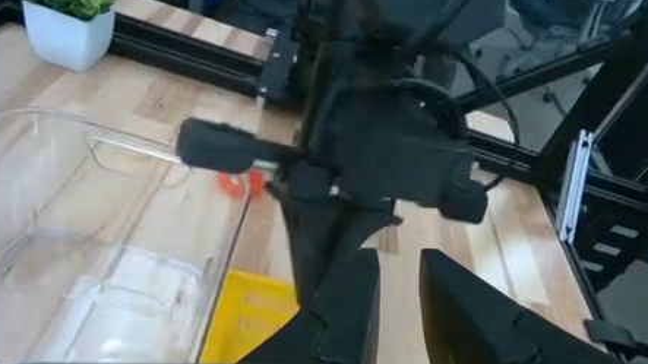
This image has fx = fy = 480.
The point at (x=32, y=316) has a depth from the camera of 33.2 centimeters.
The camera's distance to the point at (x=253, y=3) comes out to 257.6 centimeters.
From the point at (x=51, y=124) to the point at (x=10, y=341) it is 23.5 centimeters.
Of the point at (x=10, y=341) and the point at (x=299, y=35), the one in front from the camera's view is the point at (x=10, y=341).
